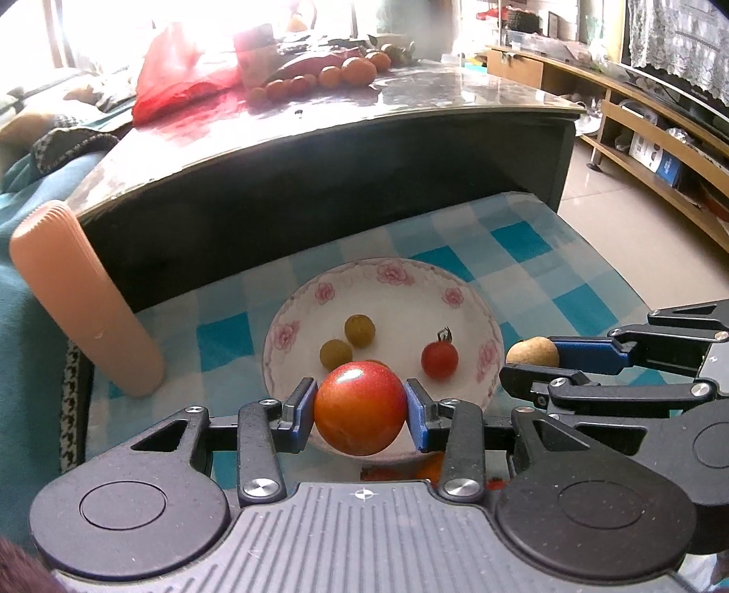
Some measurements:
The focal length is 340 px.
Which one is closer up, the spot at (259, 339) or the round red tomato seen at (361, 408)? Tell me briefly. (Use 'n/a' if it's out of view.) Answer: I'd say the round red tomato seen at (361, 408).
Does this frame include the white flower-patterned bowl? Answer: yes
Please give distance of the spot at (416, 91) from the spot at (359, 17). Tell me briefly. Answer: About 2460 mm apart.
